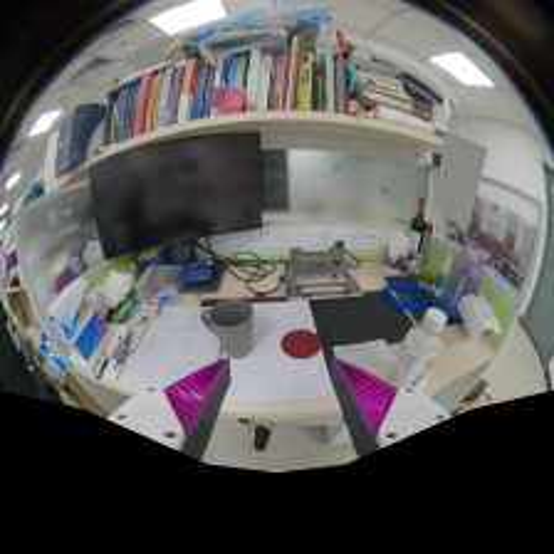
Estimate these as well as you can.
Operator: closer to camera: the cluttered desk @ (273, 347) or the dark monitor @ (179, 189)? Use a full sentence.
Robot: Between the cluttered desk @ (273, 347) and the dark monitor @ (179, 189), the one that comes first in depth is the cluttered desk.
Operator: Who's farther from the camera here, the long shelf @ (248, 124) or pixel (404, 349)? Use a full sentence.
Robot: When the long shelf @ (248, 124) and pixel (404, 349) are compared by camera distance, the farther is the long shelf @ (248, 124).
Operator: How far back from pixel (438, 332) is pixel (221, 268) along the optical axis? Roughly is fine. Use a full sentence.
Robot: The distance from the camera to pixel (221, 268) minus the distance to pixel (438, 332) comes out to 52 cm.
Operator: What is the depth value of pixel (293, 255)? Roughly is fine. Use a full sentence.
Robot: From the look of it, pixel (293, 255) is 70 cm from the camera.
Operator: I'd like the distance from the camera to pixel (144, 359). Roughly is fine. Use a full sentence.
Robot: Relative to the camera, pixel (144, 359) sits at a depth of 39 cm.
Operator: Which is nearer in depth, pixel (335, 399) or pixel (335, 295)? Use a full sentence.
Robot: In the comparison between pixel (335, 399) and pixel (335, 295), the closer to the camera is pixel (335, 399).
Operator: What's the as-the-crow-flies distance from pixel (221, 268) to the cluttered desk @ (273, 347)? Roughly is fine. Use a full sentence.
Robot: Between pixel (221, 268) and the cluttered desk @ (273, 347), the distance is 42 cm.
Operator: How far apart are the dark monitor @ (179, 189) and the long shelf @ (248, 124) in real space, point to point? Roughly is fine. Use a full sentence.
Robot: Measured point to point, the dark monitor @ (179, 189) and the long shelf @ (248, 124) are 27 cm apart.
